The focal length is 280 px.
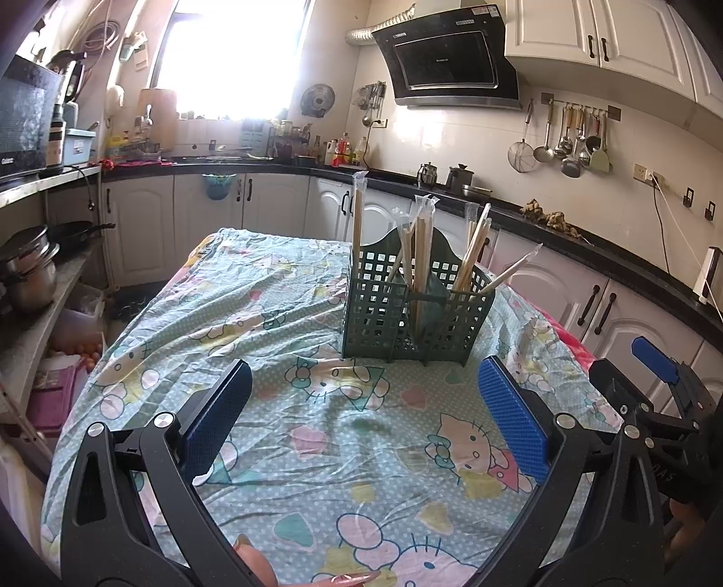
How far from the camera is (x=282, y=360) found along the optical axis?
288mm

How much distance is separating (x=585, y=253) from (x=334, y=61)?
7.681 feet

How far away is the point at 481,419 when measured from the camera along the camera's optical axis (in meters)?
0.26

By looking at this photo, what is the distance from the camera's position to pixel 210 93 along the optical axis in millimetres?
1415

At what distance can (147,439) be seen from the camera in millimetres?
50

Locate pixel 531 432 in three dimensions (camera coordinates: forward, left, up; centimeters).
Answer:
(6.2, -4.9, -4.2)

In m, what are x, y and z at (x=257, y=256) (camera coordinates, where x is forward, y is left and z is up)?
(0.574, 0.224, 0.068)

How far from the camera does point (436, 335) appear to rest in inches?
13.17

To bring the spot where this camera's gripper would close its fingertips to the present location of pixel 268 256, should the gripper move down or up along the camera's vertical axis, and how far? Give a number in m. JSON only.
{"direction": "up", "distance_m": 0.104}

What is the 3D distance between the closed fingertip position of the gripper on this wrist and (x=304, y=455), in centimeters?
13.7

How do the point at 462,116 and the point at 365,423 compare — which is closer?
the point at 365,423

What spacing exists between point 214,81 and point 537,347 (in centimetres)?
231.6

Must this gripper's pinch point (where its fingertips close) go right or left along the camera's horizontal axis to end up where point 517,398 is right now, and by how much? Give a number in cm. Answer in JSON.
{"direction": "right", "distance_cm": 5.1}

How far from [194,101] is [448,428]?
2.23 metres

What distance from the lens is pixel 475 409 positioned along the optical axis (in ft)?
0.91

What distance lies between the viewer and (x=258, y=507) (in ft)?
0.48

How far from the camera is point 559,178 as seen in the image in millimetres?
1001

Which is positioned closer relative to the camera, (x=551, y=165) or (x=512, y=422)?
(x=512, y=422)

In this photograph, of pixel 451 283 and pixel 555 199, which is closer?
pixel 451 283

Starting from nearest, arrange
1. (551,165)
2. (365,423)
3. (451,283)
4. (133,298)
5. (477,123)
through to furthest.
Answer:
(365,423) < (451,283) < (551,165) < (133,298) < (477,123)

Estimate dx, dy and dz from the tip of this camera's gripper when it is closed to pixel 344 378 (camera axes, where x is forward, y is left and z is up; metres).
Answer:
(0.169, 0.019, -0.066)

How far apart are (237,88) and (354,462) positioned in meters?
2.27

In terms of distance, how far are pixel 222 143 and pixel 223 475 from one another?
81.48 inches

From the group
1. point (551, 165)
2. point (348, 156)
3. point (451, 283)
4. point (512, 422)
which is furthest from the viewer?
point (348, 156)

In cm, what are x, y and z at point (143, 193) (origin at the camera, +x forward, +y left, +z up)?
(103.1, 109.7, 47.5)

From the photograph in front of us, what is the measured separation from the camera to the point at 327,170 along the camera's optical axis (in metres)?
1.45

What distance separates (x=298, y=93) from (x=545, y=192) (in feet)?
6.15
